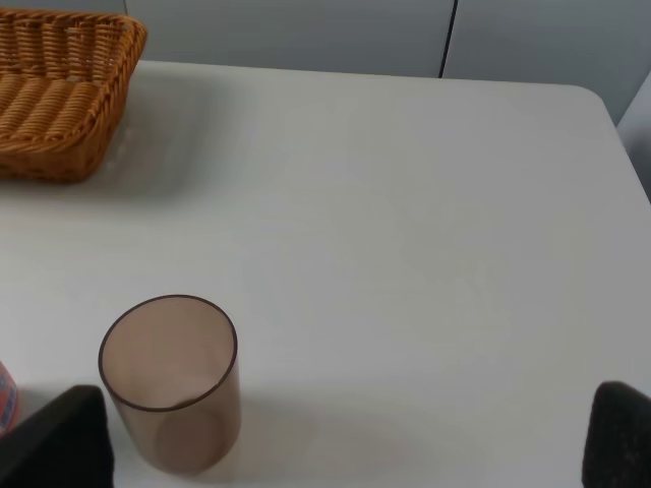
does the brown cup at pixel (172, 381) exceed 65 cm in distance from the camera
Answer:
no
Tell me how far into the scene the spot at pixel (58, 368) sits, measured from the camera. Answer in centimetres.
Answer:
about 40.5 cm
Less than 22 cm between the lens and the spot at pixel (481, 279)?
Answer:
no
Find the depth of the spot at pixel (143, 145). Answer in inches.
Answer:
about 21.9 in
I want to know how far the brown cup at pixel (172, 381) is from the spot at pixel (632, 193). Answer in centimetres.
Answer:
about 42.2 cm
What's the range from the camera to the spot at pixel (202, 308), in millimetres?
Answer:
about 328 mm
